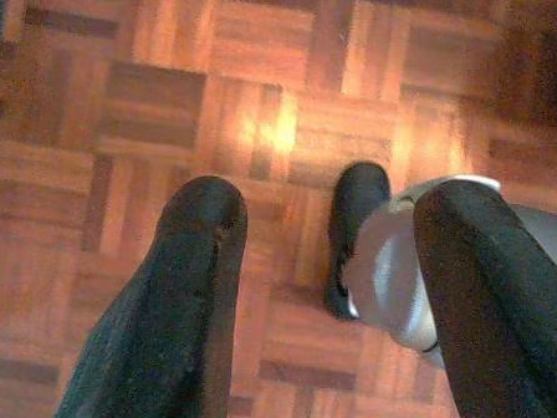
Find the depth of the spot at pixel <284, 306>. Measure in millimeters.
About 667 millimeters.
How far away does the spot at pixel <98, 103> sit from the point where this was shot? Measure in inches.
The camera is 26.2 inches from the spot at pixel <98, 103>.
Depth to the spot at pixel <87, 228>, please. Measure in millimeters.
672 millimeters or so.
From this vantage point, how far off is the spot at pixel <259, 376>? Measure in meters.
The depth is 0.680 meters.
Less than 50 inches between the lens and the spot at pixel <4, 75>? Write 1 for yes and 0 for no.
1
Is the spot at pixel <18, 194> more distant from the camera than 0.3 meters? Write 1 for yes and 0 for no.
1
